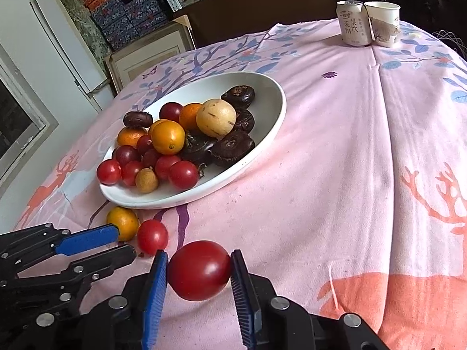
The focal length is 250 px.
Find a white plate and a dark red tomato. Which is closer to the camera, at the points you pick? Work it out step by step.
White plate: pixel (267, 108), depth ≈ 27.2 cm
Dark red tomato: pixel (198, 271), depth ≈ 11.0 cm
Compare the depths: 11.0 < 27.2
Closer: dark red tomato
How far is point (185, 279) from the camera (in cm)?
11.1
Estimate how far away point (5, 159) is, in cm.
105.7
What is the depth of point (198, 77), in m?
0.495
